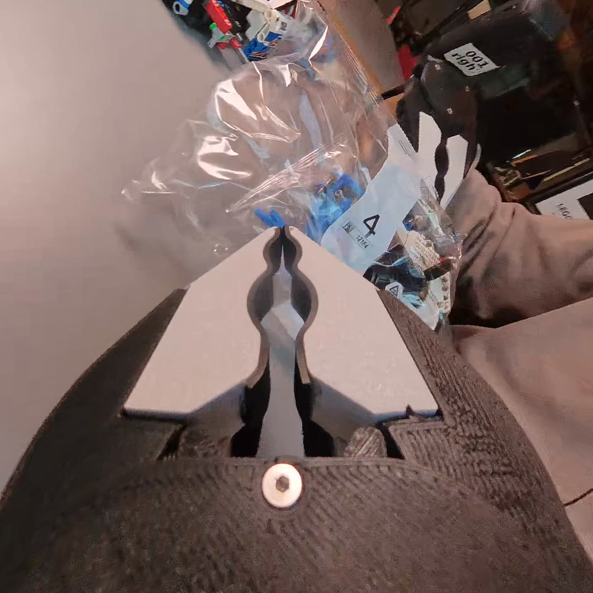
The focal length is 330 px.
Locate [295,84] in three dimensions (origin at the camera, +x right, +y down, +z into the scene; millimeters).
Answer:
(-1, -108, 155)

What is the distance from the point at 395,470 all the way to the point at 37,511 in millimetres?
55

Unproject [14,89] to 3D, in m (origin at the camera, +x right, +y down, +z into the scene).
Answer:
(-0.120, -0.088, 0.125)

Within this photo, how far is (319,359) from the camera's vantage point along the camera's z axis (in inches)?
3.06

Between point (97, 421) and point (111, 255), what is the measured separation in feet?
0.306

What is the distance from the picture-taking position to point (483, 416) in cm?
6.9

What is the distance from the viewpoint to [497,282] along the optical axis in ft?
1.561

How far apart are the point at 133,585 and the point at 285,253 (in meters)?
0.100

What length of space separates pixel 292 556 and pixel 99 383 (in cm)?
5.0

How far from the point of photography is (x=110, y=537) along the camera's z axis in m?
0.048

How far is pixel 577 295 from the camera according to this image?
0.426 m

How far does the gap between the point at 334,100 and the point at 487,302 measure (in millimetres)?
436

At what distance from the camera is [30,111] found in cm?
12.8

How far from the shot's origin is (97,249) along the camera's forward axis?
0.436ft

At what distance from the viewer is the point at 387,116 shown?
0.595 feet

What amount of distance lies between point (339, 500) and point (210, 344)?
0.140 ft

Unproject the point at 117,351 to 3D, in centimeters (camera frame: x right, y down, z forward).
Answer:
(-4.2, 1.2, 7.7)

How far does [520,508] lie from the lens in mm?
57
